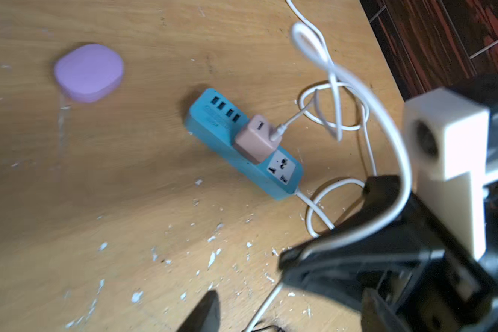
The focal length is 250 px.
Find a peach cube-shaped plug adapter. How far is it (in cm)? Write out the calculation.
Pixel: (255, 146)
Edge pixels: (242, 155), (272, 125)
Apparent span = sqrt((272 - 242)^2 + (155 - 125)^2) = 42 px
Physical span: about 4.7 cm
Depth = focal length * physical span / apparent span = 250 * 4.7 / 42 = 28.0 cm
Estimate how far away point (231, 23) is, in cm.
39.7
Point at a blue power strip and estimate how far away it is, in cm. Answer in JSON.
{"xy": [215, 120], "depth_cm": 29.5}
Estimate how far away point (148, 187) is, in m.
0.263
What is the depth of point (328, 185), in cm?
40.7
